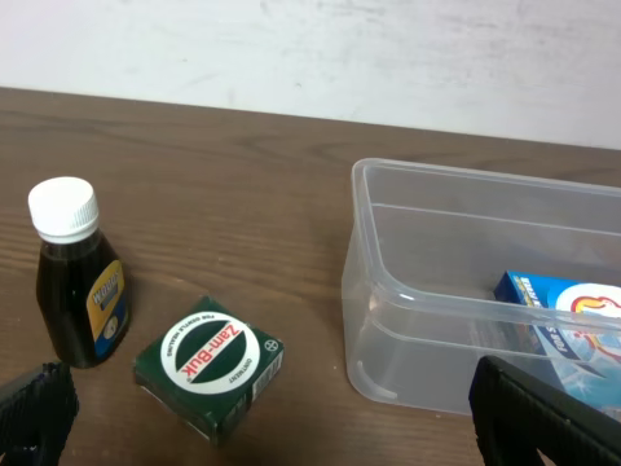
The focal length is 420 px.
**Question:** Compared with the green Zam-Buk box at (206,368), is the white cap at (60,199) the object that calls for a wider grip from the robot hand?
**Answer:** No.

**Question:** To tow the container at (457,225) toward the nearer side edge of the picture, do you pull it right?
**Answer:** Yes.

